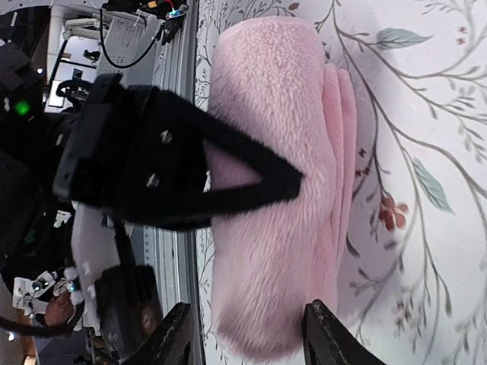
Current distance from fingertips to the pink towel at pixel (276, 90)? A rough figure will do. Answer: around 9 centimeters
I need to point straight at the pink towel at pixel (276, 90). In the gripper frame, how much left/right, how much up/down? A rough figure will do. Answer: 1 centimeter to the right; 8 centimeters up
